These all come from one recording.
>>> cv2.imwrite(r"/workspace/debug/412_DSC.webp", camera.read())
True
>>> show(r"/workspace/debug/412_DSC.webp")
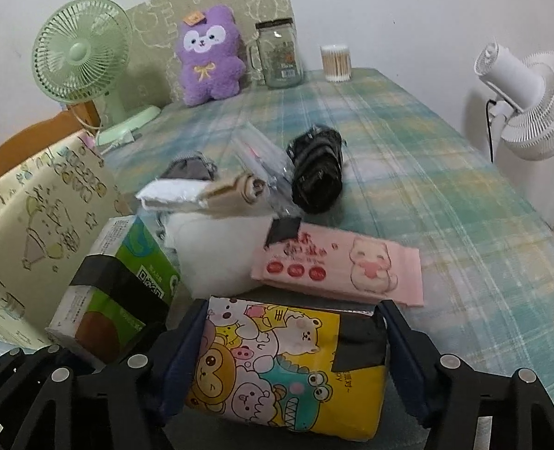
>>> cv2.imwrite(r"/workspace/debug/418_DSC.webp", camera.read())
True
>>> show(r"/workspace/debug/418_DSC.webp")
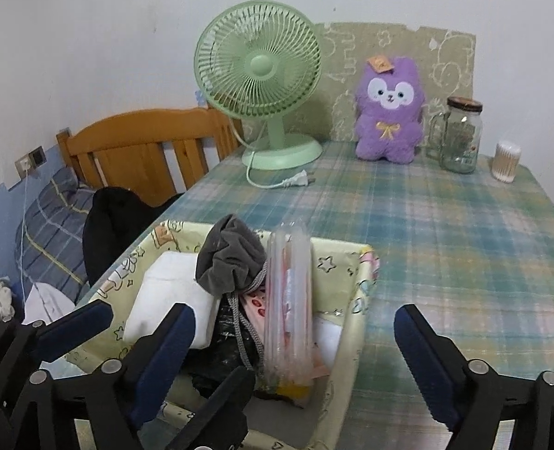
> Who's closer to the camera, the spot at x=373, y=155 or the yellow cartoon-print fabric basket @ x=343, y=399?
the yellow cartoon-print fabric basket @ x=343, y=399
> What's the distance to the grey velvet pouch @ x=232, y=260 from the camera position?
186 millimeters
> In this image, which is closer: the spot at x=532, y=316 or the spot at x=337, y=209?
the spot at x=532, y=316
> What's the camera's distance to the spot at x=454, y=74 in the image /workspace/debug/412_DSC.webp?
550 millimeters
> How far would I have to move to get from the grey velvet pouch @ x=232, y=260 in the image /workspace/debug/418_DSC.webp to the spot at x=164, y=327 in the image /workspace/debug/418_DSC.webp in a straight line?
93 millimeters
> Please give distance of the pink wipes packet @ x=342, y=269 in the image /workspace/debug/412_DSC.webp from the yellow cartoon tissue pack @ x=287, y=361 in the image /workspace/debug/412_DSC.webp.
66 millimeters
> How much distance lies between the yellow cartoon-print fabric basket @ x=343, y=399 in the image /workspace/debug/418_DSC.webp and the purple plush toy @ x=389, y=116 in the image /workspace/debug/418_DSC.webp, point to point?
498 millimeters
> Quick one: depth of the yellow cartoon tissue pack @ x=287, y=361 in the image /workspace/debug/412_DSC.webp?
88 millimeters
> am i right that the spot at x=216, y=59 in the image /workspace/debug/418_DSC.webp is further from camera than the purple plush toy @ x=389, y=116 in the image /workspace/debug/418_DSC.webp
no
